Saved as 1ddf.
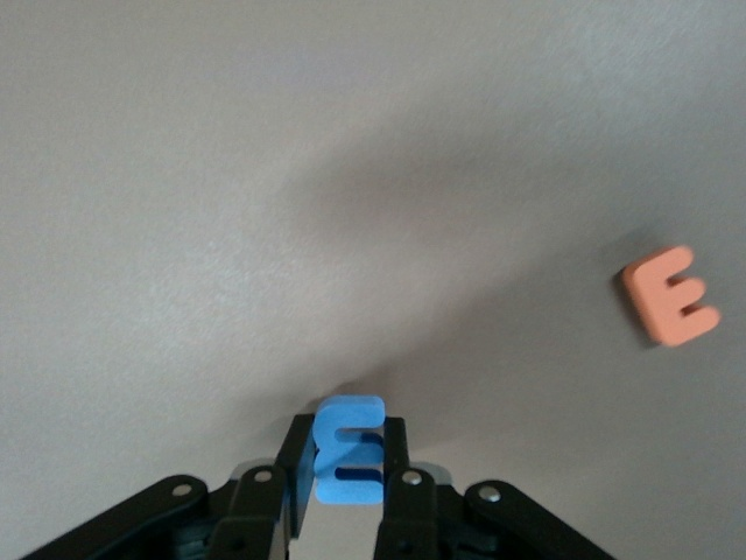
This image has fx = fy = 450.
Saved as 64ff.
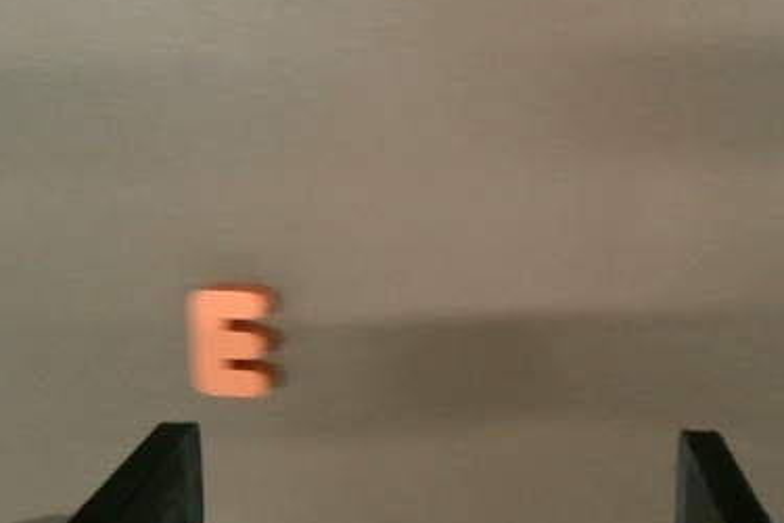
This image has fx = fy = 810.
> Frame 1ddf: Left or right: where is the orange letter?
right
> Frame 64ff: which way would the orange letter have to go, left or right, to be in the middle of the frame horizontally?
right
